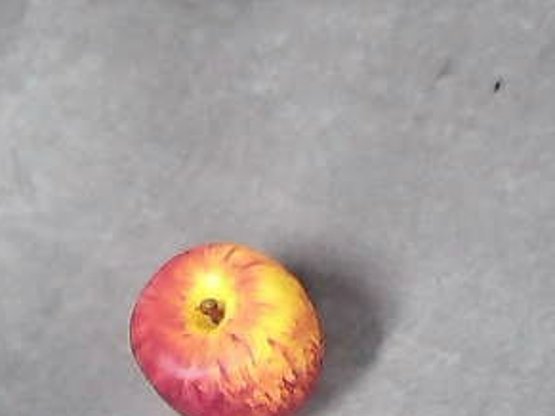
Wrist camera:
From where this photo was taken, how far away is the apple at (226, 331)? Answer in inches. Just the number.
12.3
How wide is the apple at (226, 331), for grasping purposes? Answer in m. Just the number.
0.076
